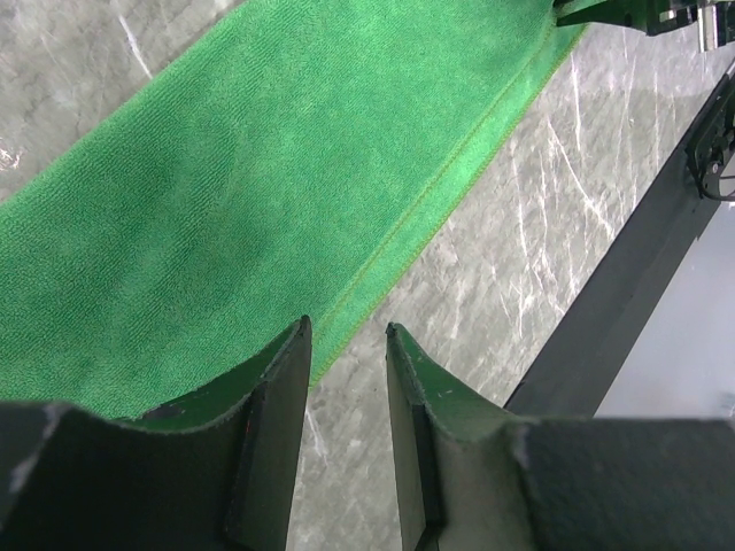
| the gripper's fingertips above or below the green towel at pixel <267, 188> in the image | Below. |
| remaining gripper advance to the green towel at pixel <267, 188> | 8.3 centimeters. |
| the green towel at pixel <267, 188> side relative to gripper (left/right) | Left. |
